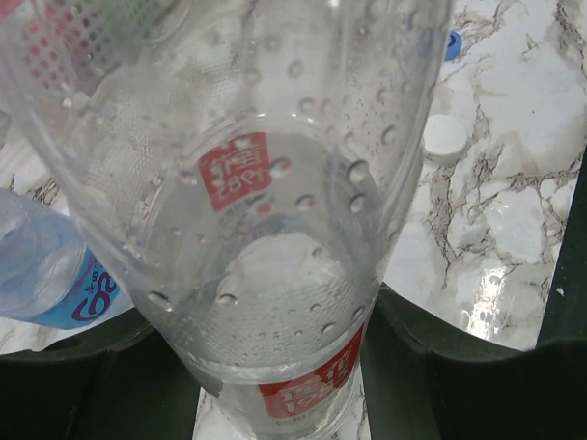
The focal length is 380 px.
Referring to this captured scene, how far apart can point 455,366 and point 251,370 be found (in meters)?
0.03

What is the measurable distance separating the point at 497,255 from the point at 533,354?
0.783ft

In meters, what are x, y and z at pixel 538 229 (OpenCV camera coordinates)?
(0.168, 0.006, 0.254)

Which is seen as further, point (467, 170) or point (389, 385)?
point (467, 170)

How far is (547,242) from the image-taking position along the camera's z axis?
249 mm

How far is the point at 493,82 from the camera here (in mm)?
314

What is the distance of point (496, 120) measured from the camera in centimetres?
29.7

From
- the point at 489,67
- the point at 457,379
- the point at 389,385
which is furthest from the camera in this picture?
the point at 489,67

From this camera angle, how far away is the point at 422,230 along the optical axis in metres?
0.26

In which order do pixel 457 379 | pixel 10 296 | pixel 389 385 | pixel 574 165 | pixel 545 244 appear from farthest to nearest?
pixel 574 165, pixel 545 244, pixel 10 296, pixel 389 385, pixel 457 379

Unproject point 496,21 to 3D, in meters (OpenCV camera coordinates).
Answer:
(0.187, -0.183, 0.344)

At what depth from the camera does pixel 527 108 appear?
0.30 m

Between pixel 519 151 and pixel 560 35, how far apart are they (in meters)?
0.14

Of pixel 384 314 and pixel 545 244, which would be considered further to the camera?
pixel 545 244

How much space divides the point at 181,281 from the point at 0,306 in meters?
0.19

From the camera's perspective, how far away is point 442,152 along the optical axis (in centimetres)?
28.1

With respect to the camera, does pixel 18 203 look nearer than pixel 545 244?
Yes

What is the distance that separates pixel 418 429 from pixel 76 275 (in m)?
0.20

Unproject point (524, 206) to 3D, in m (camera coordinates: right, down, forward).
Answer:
(0.164, -0.010, 0.263)

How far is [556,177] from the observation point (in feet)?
0.88

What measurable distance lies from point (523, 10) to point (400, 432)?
1.336 ft

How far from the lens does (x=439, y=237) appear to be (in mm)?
260

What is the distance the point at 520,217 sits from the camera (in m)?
0.26
